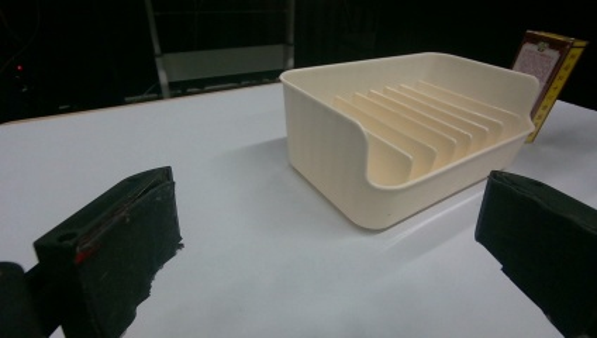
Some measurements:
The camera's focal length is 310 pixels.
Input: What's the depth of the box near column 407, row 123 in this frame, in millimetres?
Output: 277 mm.
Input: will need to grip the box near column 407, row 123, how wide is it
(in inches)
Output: 9.5 in.
